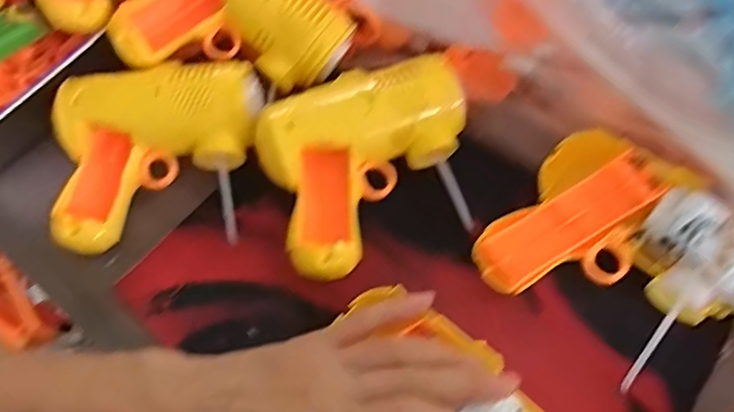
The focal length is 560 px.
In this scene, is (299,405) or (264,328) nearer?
(299,405)

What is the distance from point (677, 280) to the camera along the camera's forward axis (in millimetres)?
318

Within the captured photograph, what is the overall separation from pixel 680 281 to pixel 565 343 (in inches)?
2.97

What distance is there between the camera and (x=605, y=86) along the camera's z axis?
35.6 cm

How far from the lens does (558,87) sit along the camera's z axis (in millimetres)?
363

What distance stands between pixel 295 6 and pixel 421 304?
213 millimetres

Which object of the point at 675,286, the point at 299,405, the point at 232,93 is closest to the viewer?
the point at 299,405

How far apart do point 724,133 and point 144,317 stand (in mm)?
375

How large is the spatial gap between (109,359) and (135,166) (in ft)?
0.433

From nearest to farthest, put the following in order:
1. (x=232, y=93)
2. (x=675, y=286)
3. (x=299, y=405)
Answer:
(x=299, y=405), (x=675, y=286), (x=232, y=93)

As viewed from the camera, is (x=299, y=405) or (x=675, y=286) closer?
(x=299, y=405)

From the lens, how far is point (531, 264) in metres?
0.336

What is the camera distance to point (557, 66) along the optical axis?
0.358 meters

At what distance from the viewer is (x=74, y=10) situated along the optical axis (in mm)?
367

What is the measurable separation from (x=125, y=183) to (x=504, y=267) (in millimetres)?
246

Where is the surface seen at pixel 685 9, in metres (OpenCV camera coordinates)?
(0.189, -0.117, 0.331)

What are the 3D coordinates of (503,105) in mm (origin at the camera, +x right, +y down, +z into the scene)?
(96, -71, 393)

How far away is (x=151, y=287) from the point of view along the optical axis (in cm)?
35.8

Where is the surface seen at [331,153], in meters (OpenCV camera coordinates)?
(-0.023, -0.033, 0.350)

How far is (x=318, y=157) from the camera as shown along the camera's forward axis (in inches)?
13.73

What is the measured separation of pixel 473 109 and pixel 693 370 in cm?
21.2

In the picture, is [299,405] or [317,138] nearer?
[299,405]

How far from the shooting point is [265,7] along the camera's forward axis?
37.2cm
